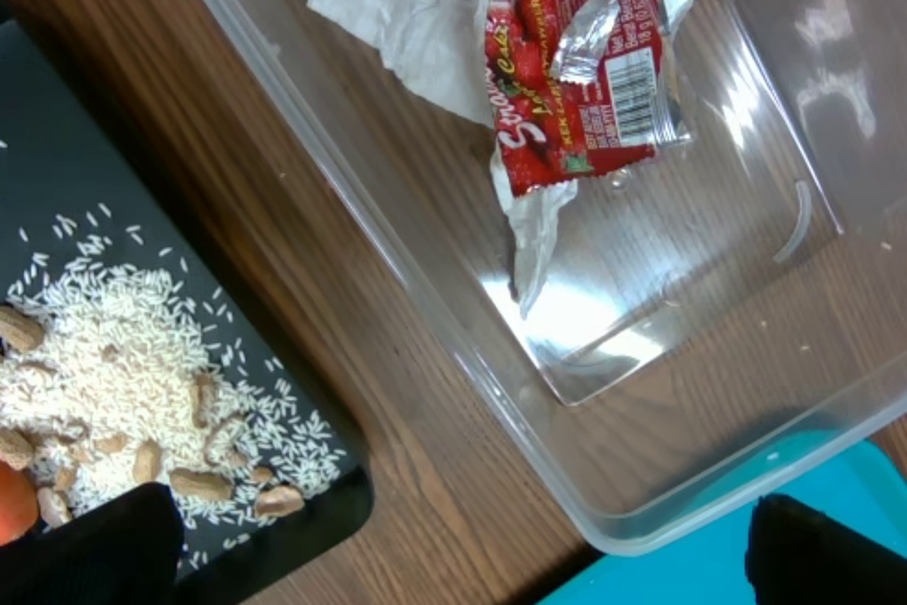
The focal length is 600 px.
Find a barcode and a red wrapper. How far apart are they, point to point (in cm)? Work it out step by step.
Barcode: at (631, 72), depth: about 21.4 cm
Red wrapper: at (577, 130), depth: about 21.6 cm
Difference in the image plane: about 2.8 cm
Depth difference = 21.6 - 21.4 = 0.2 cm
Distance = sqrt(difference in the image plane^2 + depth difference^2) = sqrt(2.8^2 + 0.2^2) = 2.8 cm
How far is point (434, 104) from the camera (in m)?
0.262
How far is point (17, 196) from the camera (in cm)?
26.0
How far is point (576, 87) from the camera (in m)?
0.214
